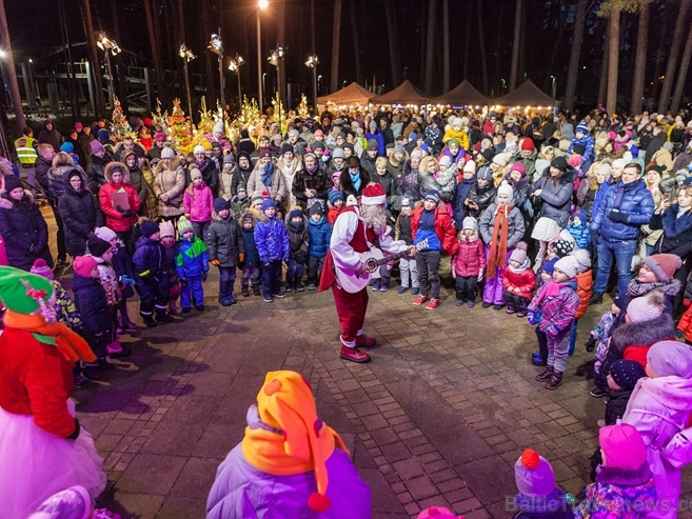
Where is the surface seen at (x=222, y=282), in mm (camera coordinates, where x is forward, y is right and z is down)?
(7496, -1883, 355)

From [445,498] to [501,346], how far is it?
2812mm

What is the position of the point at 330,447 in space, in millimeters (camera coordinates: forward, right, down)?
(2226, -72, 858)

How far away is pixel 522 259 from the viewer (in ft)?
21.9

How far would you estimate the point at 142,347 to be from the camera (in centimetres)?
625

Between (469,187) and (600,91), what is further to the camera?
(600,91)

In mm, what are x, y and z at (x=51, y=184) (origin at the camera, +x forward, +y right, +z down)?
(8224, -4924, -1249)

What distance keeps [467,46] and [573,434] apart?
51147mm

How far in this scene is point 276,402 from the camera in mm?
2072

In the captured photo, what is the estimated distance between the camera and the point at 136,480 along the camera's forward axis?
402 cm

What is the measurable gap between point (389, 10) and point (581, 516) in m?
42.5

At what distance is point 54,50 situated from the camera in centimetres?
3140

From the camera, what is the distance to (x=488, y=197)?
7879 millimetres

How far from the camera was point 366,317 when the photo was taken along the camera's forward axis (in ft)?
23.5

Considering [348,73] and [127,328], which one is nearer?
[127,328]

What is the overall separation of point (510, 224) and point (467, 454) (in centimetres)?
392

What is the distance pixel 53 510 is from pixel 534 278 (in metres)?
6.21

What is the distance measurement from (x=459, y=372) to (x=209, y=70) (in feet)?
99.3

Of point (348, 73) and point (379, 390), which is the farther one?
point (348, 73)

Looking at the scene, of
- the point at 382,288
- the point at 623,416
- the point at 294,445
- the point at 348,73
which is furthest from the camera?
the point at 348,73

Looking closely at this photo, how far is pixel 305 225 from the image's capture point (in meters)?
8.06

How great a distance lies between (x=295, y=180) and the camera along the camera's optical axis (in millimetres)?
9223

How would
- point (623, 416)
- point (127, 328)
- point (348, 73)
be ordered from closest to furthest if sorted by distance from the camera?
point (623, 416) < point (127, 328) < point (348, 73)
